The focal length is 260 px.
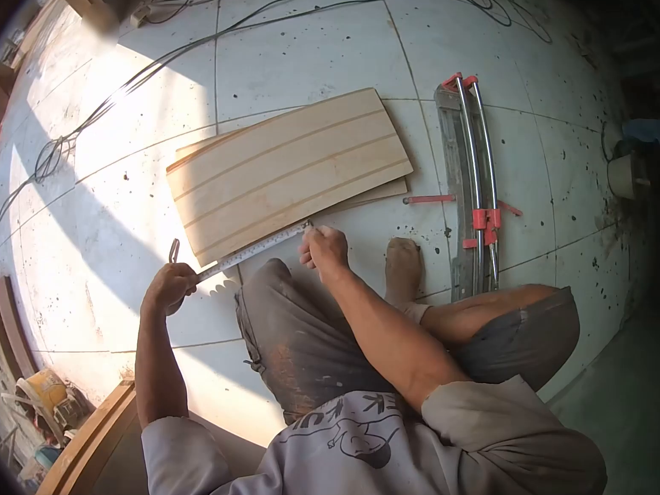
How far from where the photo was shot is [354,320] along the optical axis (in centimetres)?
37.5

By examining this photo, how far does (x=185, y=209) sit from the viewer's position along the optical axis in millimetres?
484

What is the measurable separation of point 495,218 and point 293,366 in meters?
0.552

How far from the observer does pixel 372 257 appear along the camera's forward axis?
591 millimetres

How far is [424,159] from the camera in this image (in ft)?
1.944

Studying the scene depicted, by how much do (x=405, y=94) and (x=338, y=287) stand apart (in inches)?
20.70

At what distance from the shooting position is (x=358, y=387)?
1.269 feet

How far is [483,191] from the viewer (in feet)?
2.043

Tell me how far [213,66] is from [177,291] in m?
0.546

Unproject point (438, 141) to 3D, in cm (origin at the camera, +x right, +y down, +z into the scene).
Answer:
(27.5, -27.5, 59.2)

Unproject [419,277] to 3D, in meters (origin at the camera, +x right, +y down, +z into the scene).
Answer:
(0.210, 0.070, 0.591)

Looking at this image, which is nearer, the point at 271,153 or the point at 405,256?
the point at 271,153

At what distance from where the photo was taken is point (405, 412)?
0.920 ft

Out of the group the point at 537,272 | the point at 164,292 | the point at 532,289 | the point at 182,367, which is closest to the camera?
the point at 532,289

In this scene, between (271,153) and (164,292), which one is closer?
(164,292)

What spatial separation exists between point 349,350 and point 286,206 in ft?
0.977

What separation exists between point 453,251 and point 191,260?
644mm

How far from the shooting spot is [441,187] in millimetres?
604

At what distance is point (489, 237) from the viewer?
54.1 cm

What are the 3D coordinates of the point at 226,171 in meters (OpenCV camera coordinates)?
(-0.212, -0.153, 0.486)

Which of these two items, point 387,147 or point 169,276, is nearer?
point 169,276

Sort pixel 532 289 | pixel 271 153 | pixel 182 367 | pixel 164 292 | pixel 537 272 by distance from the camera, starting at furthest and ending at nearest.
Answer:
pixel 537 272, pixel 182 367, pixel 271 153, pixel 164 292, pixel 532 289

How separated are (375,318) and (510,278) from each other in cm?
58.7
